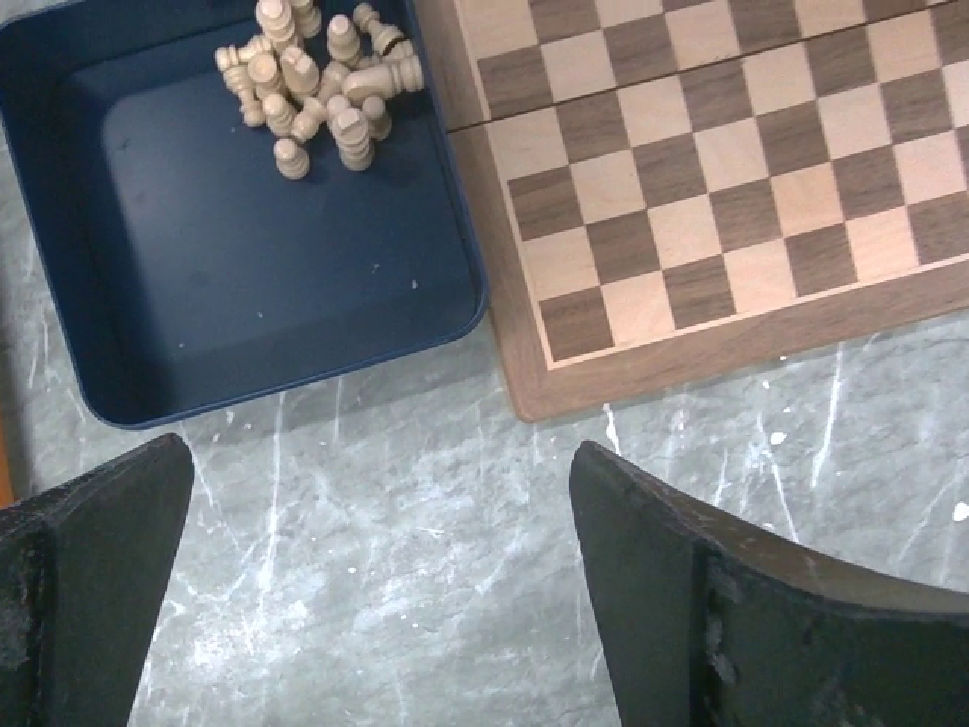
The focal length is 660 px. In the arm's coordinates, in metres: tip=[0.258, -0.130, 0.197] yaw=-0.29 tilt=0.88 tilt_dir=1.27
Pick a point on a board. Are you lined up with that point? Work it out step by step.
Board: pixel (744, 208)
Going straight down, the gripper lands at: (388, 399)
Error right in the image: about 0.170 m
Error up in the image: about 0.095 m
Image right, in the arm's axes = (cos(yaw), sin(yaw)) = (cos(-0.29), sin(-0.29)) = (0.958, -0.286)
Image up, in the arm's axes = (-sin(yaw), cos(yaw)) = (0.286, 0.958)
Move = error right * image right + error up * image up = 0.170 * (0.958, -0.286) + 0.095 * (0.286, 0.958) = (0.190, 0.042) m
New position = tip + move = (0.258, -0.130) + (0.190, 0.042) = (0.448, -0.088) m
Distance to move = sqrt(0.190^2 + 0.042^2) = 0.195 m
Lined up (within 0.02 m)? 0.195 >= 0.02, so no
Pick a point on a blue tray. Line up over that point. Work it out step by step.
Blue tray: pixel (249, 283)
Going straight down, the gripper lands at: (388, 399)
Error right in the image: about -0.072 m
Error up in the image: about 0.059 m
Image right, in the arm's axes = (cos(yaw), sin(yaw)) = (cos(-0.29), sin(-0.29)) = (0.958, -0.286)
Image up, in the arm's axes = (-sin(yaw), cos(yaw)) = (0.286, 0.958)
Move = error right * image right + error up * image up = -0.072 * (0.958, -0.286) + 0.059 * (0.286, 0.958) = (-0.052, 0.077) m
New position = tip + move = (0.258, -0.130) + (-0.052, 0.077) = (0.206, -0.053) m
Distance to move = sqrt((-0.052)^2 + 0.077^2) = 0.093 m
Lined up before the move (within 0.02 m)? 0.093 >= 0.02, so no
